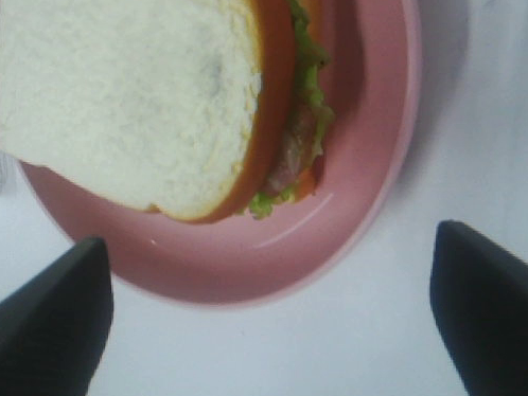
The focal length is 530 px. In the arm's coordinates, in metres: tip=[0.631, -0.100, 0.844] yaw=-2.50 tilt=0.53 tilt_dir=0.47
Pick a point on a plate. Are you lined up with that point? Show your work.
Plate: pixel (367, 108)
Where the gripper would land: (370, 164)
Offset right in the picture: about -0.006 m
Offset up in the picture: about 0.017 m
Picture right, in the arm's axes = (cos(yaw), sin(yaw)) = (cos(-2.50), sin(-2.50)) = (-0.801, -0.598)
Picture up, in the arm's axes = (-sin(yaw), cos(yaw)) = (0.598, -0.801)
Move = offset right * picture right + offset up * picture up = -0.006 * (-0.801, -0.598) + 0.017 * (0.598, -0.801) = (0.015, -0.010) m
New position = tip + move = (0.631, -0.100) + (0.015, -0.010) = (0.646, -0.110) m
Distance to move = sqrt(0.015^2 + (-0.010)^2) = 0.018 m
Lined up (within 0.02 m)? 0.018 < 0.02, so yes
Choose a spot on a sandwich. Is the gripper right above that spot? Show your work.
Sandwich: pixel (123, 65)
Where the gripper would land: (370, 164)
Offset right in the picture: about -0.081 m
Offset up in the picture: about 0.033 m
Picture right, in the arm's axes = (cos(yaw), sin(yaw)) = (cos(-2.50), sin(-2.50)) = (-0.801, -0.598)
Picture up, in the arm's axes = (-sin(yaw), cos(yaw)) = (0.598, -0.801)
Move = offset right * picture right + offset up * picture up = -0.081 * (-0.801, -0.598) + 0.033 * (0.598, -0.801) = (0.085, 0.022) m
New position = tip + move = (0.631, -0.100) + (0.085, 0.022) = (0.716, -0.078) m
Distance to move = sqrt(0.085^2 + 0.022^2) = 0.088 m
Lined up (within 0.02 m)? 0.088 >= 0.02, so no
